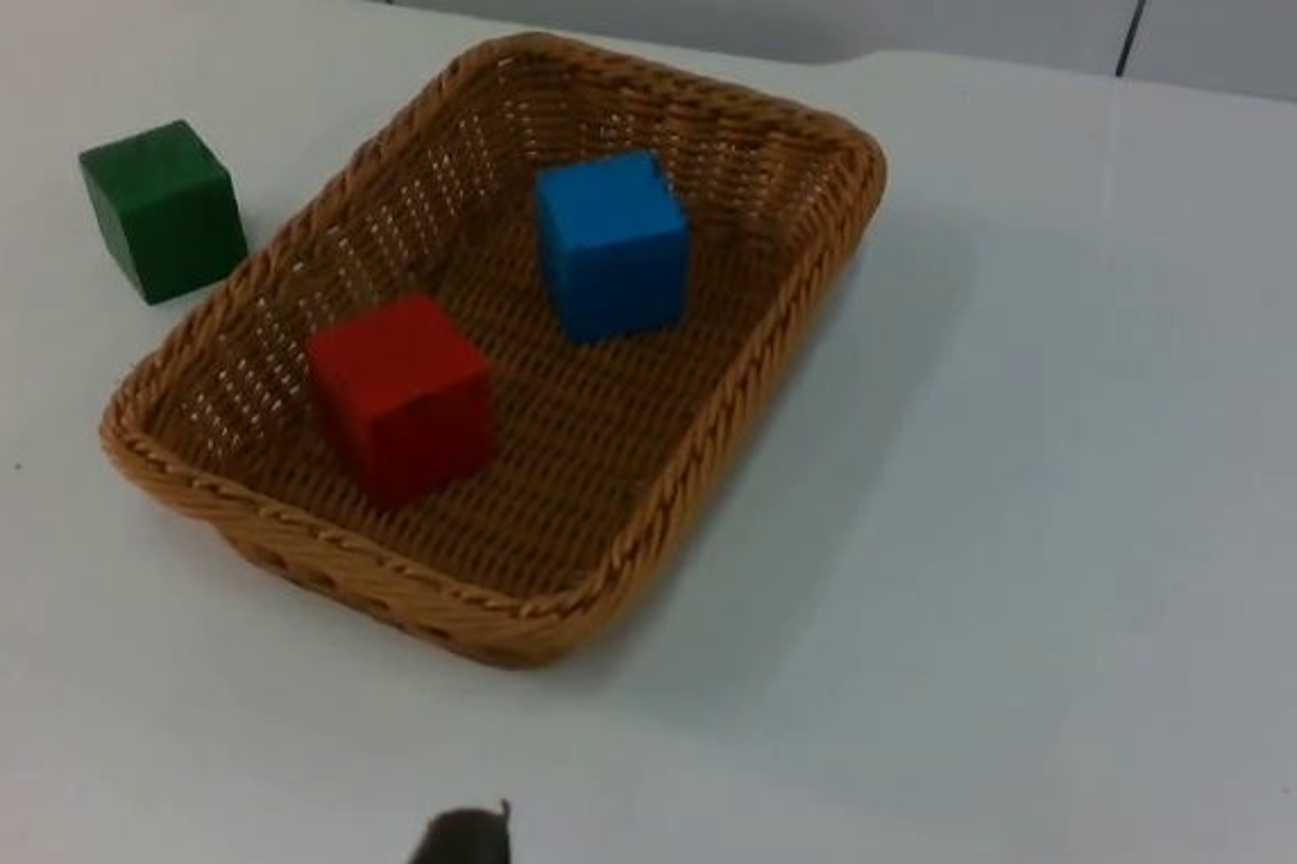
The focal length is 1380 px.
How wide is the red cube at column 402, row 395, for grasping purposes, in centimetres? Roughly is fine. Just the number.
6
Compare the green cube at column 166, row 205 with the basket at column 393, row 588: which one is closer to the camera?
basket
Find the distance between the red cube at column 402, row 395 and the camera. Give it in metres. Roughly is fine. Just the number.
0.47
